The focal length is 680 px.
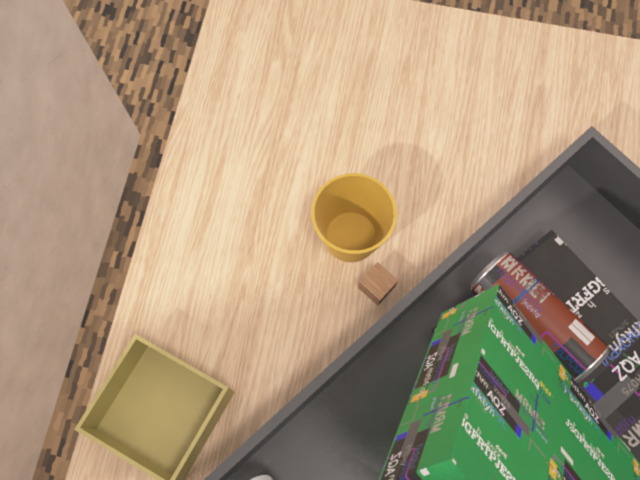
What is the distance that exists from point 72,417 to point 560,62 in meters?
1.042

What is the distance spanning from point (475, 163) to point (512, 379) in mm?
353

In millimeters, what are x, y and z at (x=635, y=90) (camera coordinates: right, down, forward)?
(371, -176, 795)

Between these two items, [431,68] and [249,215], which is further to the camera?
[431,68]

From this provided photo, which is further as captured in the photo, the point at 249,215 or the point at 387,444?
the point at 249,215

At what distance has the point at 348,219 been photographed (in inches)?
29.31

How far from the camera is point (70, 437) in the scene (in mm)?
1265

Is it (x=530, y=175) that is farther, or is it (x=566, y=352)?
(x=530, y=175)

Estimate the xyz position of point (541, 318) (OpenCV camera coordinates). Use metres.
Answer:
(0.207, 0.073, 0.631)

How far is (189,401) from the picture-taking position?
68.8 cm

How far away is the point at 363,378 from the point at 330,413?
0.160 ft

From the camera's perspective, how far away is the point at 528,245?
2.415 ft

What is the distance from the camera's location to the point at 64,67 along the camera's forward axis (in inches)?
41.78

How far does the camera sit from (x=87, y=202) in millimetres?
1246

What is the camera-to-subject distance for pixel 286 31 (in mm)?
821

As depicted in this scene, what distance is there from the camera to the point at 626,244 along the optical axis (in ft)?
2.414

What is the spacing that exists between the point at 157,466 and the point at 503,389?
378mm
